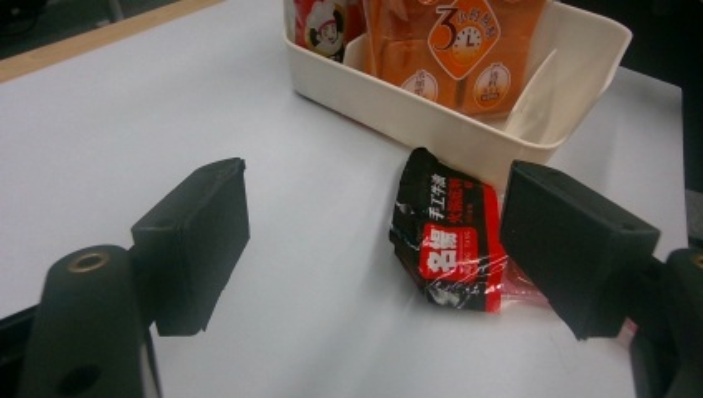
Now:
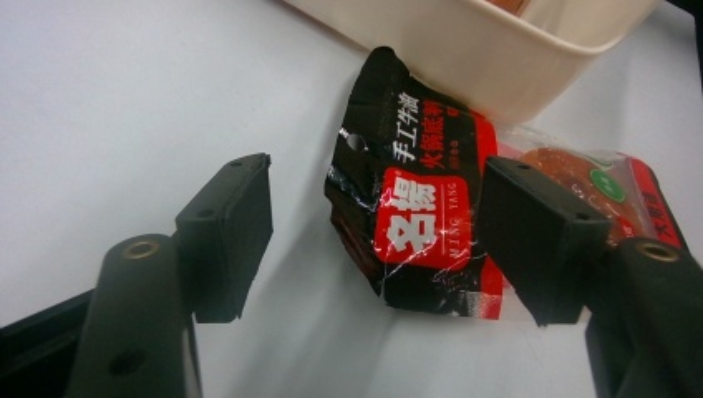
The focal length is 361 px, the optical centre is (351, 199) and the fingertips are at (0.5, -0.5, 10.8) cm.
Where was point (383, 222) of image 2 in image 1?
[424, 255]
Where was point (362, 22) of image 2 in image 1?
[405, 132]
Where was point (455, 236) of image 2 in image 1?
[467, 262]
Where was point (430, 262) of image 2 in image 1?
[453, 278]
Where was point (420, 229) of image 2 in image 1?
[446, 259]
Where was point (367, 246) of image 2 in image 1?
[415, 270]
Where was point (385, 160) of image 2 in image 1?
[424, 219]
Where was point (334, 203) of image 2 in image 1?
[395, 244]
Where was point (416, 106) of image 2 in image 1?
[444, 182]
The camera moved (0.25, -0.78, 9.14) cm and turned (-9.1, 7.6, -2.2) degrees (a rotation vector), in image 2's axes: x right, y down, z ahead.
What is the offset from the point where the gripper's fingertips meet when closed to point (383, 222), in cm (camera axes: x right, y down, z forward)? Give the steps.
Match in image 1: (424, 255)
Lens distortion: small, but the shift is too small to rely on once the turn is undone
Depth by eye ~ 12.5 cm
Right of the camera = (x - centre x) * depth / focal length = (383 - 351) * 12.5 / 361 = 1.1 cm
Down from the camera = (y - centre y) * depth / focal length = (222 - 199) * 12.5 / 361 = 0.8 cm
From the fingertips = (right, down, depth) - fingertips = (1.1, 0.8, 12.5) - (0.5, -0.5, 10.8) = (0.6, 1.3, 1.7) cm
Between the fingers? maybe
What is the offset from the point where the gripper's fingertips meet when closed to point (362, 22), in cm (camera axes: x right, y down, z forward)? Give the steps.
Match in image 1: (405, 132)
Lens distortion: small
Corrected for the turn = (405, 132) rotated by (9.1, -7.6, 2.2) degrees = (362, 73)
Shift in y = 73 - 22 = 51 px
Pixels from centre = 73 - 199 = -126 px
Depth = (focal length * move down - pixels from centre * move ahead) / shift = (361 * (-0.78) - (-126) * 9.14) / 51 = (-281.58 - (-1151.64)) / 51 = 870.06 / 51 = 17.1 cm
Right of the camera = (x - centre x) * depth / focal length = (362 - 351) * 17.1 / 361 = 0.5 cm
Down from the camera = (y - centre y) * depth / focal length = (22 - 199) * 17.1 / 361 = -8.4 cm
From the fingertips = (right, down, depth) - fingertips = (0.5, -8.4, 17.1) - (0.5, -0.5, 10.8) = (0.0, -7.9, 6.3) cm
Between the fingers? no
